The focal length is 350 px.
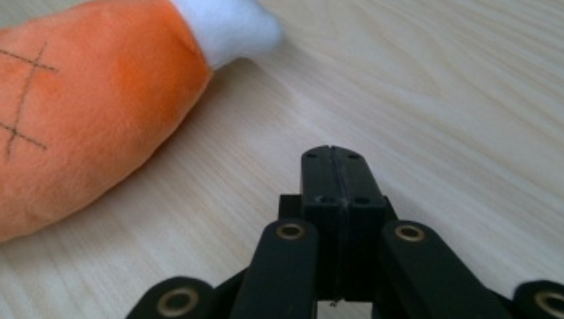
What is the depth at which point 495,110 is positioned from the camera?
5.76 inches

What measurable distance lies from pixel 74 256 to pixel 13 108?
61 mm

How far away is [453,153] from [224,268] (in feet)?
0.331

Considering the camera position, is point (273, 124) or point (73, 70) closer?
point (73, 70)

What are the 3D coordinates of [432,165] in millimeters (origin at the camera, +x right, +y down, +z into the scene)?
(61, 2, 139)

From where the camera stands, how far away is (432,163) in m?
0.140

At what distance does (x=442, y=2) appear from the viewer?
176mm

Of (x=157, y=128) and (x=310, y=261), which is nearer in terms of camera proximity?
(x=310, y=261)

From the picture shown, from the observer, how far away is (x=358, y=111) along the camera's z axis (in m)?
0.153

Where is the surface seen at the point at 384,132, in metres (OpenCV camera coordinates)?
(0.044, -0.011, 0.148)

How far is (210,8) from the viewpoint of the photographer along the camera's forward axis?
13.9 cm

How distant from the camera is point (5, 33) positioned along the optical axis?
0.123 meters

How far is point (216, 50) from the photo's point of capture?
0.146 m

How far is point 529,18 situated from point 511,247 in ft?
0.382

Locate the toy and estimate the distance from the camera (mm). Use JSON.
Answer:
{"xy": [74, 107], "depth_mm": 114}

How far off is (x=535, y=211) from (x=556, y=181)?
1.6cm

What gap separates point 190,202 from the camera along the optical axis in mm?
144
